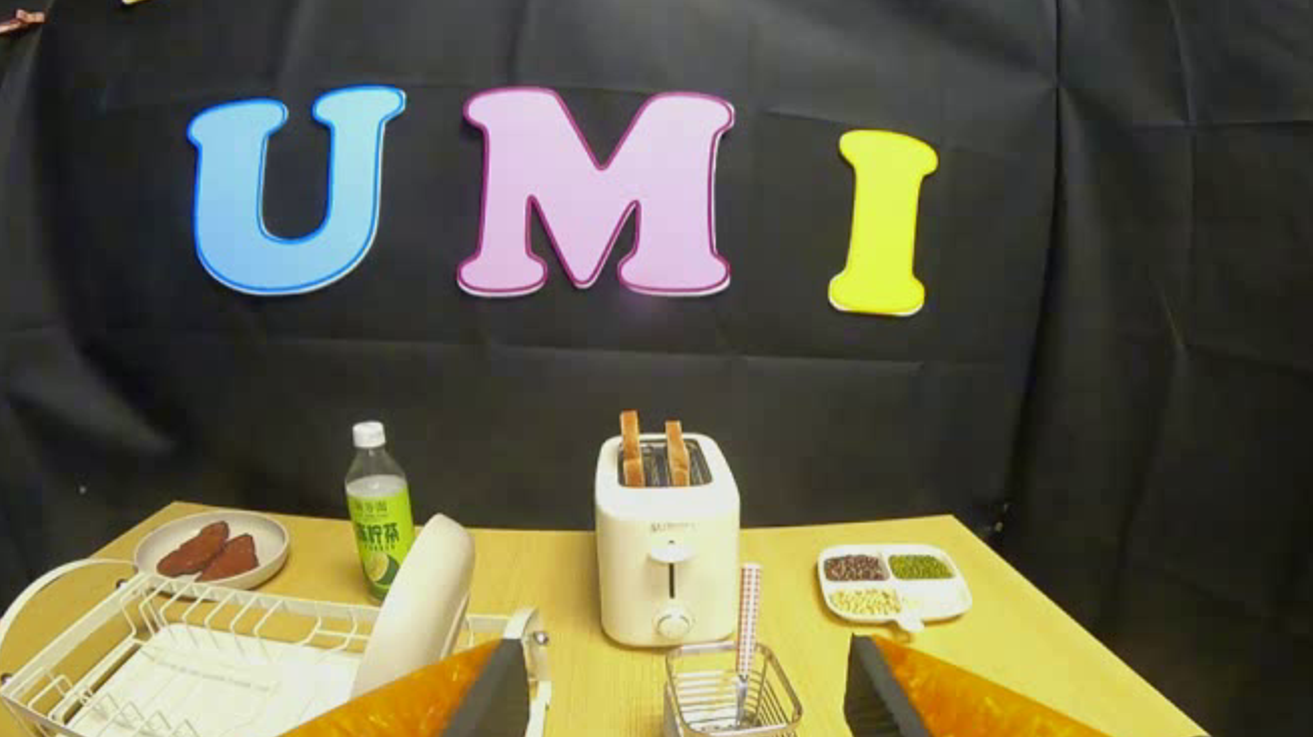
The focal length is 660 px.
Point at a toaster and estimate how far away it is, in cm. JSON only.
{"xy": [660, 523], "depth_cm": 50.2}
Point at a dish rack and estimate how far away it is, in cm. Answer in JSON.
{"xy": [197, 663], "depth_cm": 38.8}
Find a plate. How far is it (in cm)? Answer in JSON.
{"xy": [243, 523], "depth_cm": 64.8}
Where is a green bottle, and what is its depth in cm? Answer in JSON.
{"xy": [375, 483], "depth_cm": 53.2}
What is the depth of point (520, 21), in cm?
71.6
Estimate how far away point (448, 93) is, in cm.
71.5
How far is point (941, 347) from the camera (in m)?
0.952
